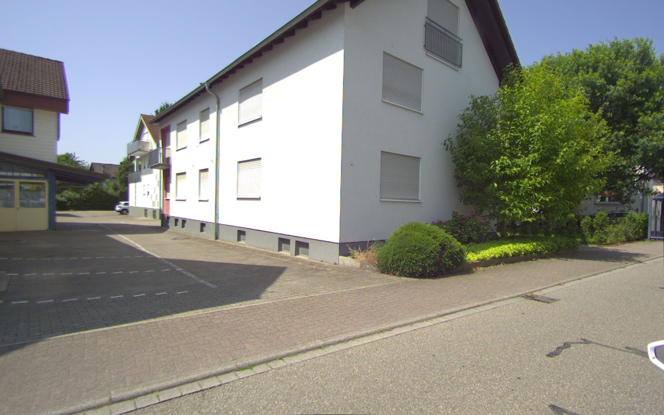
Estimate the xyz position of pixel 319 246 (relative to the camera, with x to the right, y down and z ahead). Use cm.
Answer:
(-41, 95, 939)

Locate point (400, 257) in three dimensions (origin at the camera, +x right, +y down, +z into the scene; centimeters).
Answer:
(141, 97, 730)

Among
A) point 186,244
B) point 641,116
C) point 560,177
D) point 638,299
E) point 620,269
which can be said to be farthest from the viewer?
point 641,116

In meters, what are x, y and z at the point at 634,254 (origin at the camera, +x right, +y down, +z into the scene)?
(9.94, 1.41, 11.31)

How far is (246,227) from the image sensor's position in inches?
504

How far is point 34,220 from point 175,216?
20.6ft

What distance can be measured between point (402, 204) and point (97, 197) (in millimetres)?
59357

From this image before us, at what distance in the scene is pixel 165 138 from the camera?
22354mm

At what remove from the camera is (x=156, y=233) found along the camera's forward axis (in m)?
17.9

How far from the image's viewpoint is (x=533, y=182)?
9741 mm

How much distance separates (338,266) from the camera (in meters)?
8.46

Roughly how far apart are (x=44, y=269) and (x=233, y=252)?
4523 mm

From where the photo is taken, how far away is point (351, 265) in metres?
8.34

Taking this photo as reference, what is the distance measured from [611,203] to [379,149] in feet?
97.5

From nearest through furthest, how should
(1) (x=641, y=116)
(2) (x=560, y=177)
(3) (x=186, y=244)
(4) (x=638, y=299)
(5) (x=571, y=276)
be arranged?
(4) (x=638, y=299), (5) (x=571, y=276), (2) (x=560, y=177), (3) (x=186, y=244), (1) (x=641, y=116)

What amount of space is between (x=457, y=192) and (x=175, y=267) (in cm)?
873

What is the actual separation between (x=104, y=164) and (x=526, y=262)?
91064mm

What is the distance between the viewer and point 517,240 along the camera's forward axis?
1056 centimetres

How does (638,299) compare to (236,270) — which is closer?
(638,299)

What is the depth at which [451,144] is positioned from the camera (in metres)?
11.6

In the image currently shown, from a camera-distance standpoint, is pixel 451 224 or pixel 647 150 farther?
pixel 647 150

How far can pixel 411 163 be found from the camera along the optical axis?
35.5 feet

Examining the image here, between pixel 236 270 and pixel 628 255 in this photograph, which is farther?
pixel 628 255
